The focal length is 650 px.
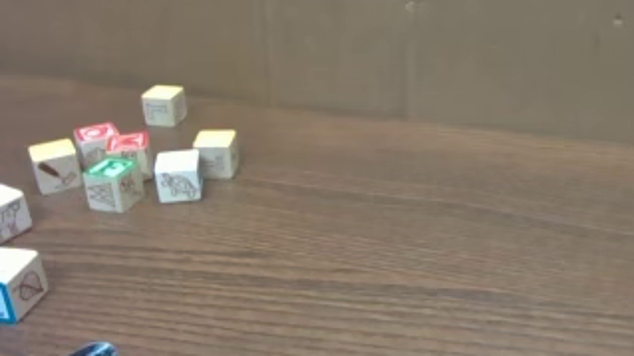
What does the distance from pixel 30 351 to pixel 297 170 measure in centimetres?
24.0

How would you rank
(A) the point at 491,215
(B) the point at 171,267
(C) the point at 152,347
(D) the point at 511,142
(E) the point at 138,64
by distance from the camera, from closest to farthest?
(C) the point at 152,347, (B) the point at 171,267, (A) the point at 491,215, (D) the point at 511,142, (E) the point at 138,64

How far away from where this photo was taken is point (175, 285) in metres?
0.43

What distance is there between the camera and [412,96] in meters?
0.63

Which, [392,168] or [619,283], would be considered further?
[392,168]

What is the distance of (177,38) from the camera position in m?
0.71

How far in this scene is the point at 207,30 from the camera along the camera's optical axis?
0.69 metres

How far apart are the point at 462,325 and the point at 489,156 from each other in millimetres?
229

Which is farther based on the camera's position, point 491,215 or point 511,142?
point 511,142

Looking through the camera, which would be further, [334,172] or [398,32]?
[398,32]

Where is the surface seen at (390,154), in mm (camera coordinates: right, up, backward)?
(67, 21, -574)

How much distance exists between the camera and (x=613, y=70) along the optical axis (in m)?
0.54

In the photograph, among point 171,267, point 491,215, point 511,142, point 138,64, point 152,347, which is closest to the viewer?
point 152,347

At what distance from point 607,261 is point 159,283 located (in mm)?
293

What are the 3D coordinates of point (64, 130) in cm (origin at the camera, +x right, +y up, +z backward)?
(-23.4, 4.6, -65.7)

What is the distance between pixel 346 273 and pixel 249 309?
0.07 meters

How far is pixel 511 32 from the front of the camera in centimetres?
56.5

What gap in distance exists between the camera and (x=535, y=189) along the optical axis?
50.5cm

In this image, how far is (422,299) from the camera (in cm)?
39.8

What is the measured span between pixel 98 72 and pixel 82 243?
1.161 ft

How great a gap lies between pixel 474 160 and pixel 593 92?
130 millimetres

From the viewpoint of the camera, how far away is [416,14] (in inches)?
23.36

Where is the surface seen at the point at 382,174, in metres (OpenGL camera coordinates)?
(0.057, 0.003, -0.544)
